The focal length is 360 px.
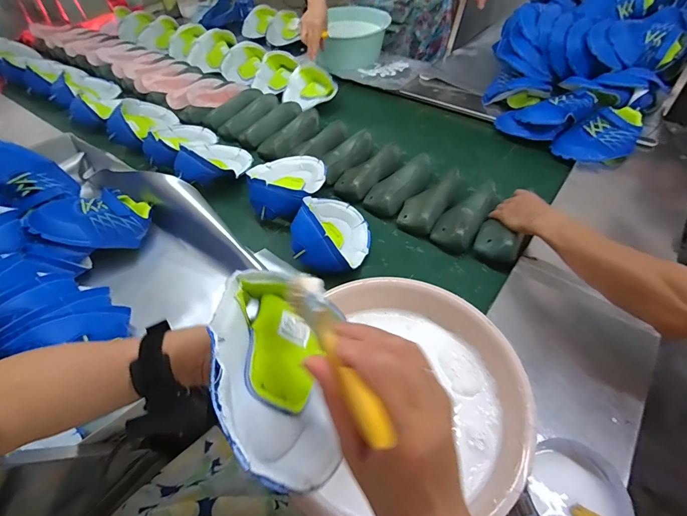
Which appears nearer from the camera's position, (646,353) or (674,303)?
(674,303)

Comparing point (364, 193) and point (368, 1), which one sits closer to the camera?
point (364, 193)

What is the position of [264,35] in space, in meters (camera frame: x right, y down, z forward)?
(-0.343, -0.959, 1.577)

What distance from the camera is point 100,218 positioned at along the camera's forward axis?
2.330ft

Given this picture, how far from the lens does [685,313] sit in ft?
1.460

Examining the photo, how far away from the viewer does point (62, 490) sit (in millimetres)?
451

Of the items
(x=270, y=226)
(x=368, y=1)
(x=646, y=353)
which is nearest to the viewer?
(x=646, y=353)

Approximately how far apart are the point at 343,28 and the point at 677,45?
105.0 centimetres

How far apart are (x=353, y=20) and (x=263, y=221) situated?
1.065m

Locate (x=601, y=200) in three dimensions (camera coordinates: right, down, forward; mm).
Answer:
(925, -208, 1308)

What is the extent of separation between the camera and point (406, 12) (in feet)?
4.780

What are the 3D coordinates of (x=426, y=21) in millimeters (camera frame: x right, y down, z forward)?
(337, -957, 1480)

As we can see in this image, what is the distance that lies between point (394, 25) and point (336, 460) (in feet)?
5.469

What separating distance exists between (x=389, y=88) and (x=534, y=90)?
1.507ft

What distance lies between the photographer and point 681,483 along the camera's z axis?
678 mm

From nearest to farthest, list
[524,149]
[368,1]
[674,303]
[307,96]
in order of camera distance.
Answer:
[674,303] → [524,149] → [307,96] → [368,1]

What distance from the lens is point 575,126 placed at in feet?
3.229

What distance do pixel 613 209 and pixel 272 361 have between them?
141.7 cm

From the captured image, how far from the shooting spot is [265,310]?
33.8 centimetres

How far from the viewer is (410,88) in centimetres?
127.1

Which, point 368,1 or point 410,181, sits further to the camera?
point 368,1

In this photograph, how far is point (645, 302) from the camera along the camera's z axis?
1.579 feet

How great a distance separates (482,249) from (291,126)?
2.032ft
